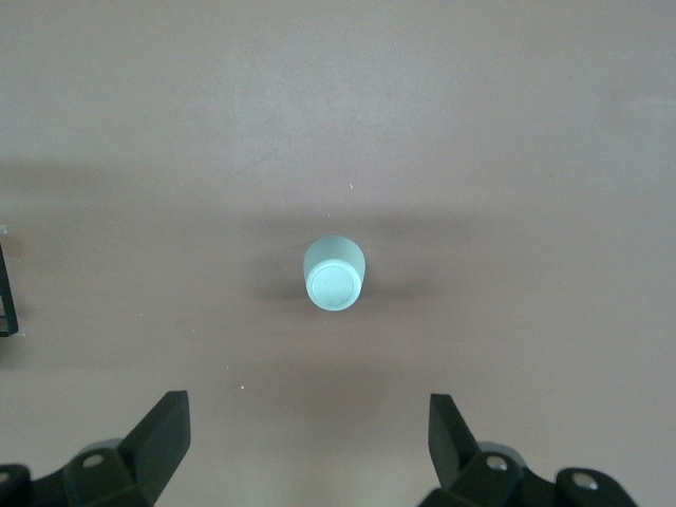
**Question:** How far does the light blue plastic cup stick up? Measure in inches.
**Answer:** 3.3

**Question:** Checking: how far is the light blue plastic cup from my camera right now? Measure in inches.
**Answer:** 16.3

